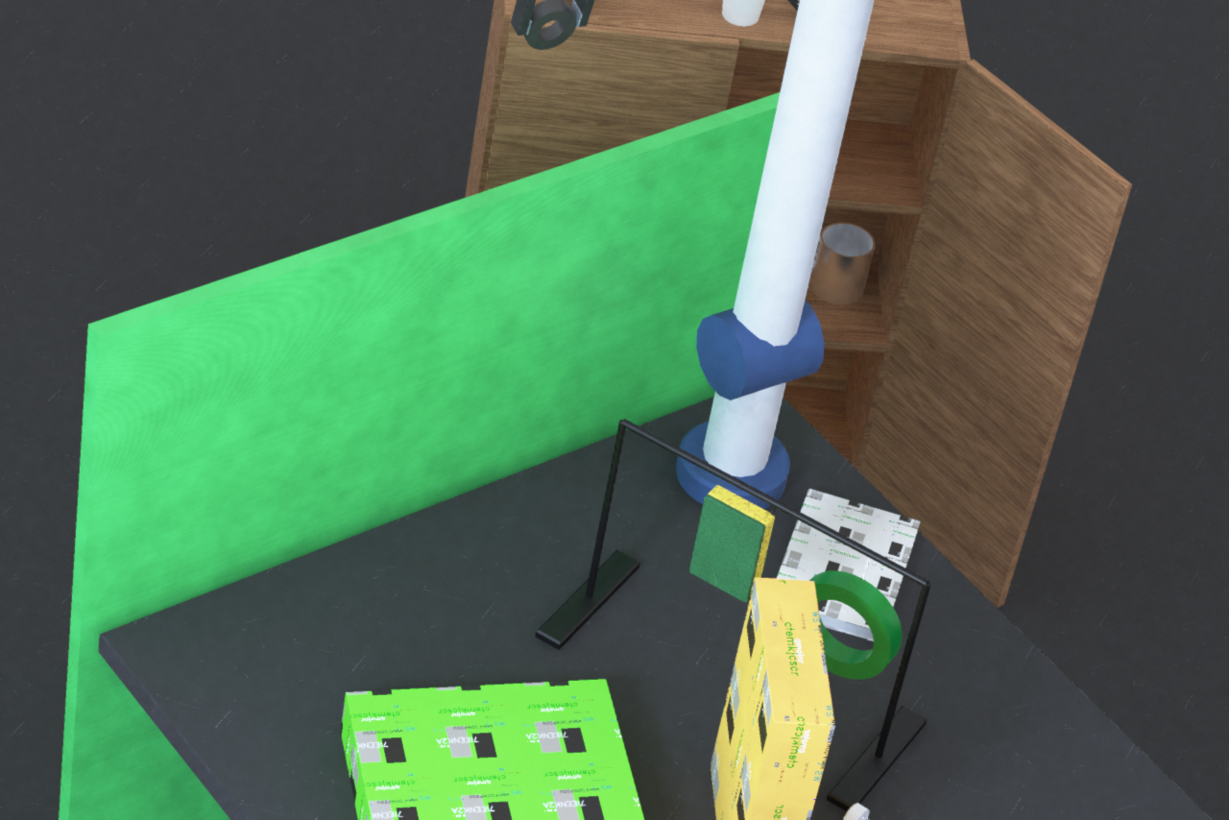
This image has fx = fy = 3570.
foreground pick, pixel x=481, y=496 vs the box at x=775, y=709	The box at x=775, y=709
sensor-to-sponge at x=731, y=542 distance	357cm
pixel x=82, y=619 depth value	364cm
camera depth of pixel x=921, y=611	351cm
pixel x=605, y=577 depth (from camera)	379cm
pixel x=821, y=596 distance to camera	354cm
